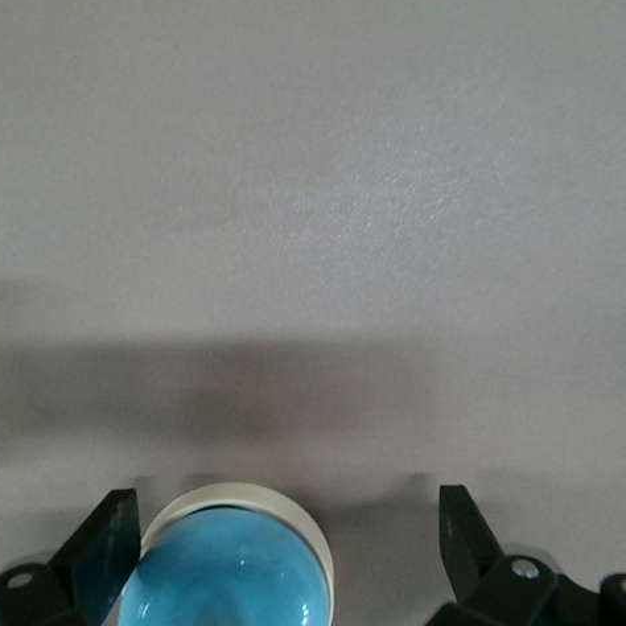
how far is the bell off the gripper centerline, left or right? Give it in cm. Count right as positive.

-1.2

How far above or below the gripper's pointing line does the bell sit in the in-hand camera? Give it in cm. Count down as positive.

0.5

